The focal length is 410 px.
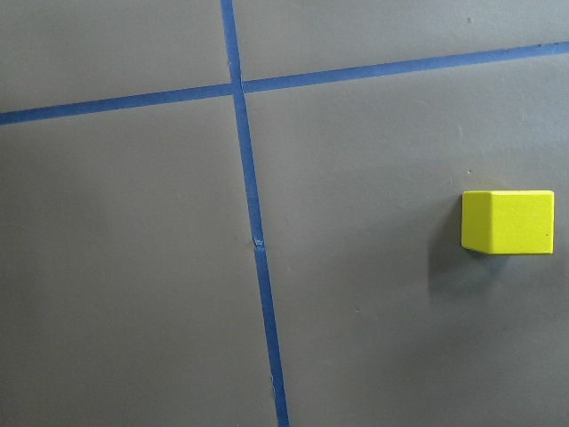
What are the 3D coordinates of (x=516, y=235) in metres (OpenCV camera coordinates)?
(0.174, 0.015, 0.310)

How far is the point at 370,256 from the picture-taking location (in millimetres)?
358

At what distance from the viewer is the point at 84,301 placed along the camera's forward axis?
1.153ft

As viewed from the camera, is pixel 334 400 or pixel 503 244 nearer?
pixel 503 244

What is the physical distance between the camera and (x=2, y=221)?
13.69 inches

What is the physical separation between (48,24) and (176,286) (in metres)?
0.244

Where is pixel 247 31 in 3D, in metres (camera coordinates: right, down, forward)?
(-0.032, -0.156, 0.350)

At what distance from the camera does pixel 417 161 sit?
1.171ft

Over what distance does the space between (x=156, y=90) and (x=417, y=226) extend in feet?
0.822

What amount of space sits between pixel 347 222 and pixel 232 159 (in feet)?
0.368

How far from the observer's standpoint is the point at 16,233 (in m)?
0.348

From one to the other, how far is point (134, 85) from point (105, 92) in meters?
0.025

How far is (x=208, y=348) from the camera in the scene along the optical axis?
0.356 meters

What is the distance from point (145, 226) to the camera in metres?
0.351

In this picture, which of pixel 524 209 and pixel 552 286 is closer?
pixel 524 209

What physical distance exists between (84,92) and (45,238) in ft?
0.420

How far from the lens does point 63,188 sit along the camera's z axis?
348mm

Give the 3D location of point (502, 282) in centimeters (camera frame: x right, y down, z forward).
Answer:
(19.1, 5.8, 36.2)

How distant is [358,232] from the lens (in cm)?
35.7

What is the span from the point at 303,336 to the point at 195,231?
130 mm

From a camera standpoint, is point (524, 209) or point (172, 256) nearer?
point (524, 209)
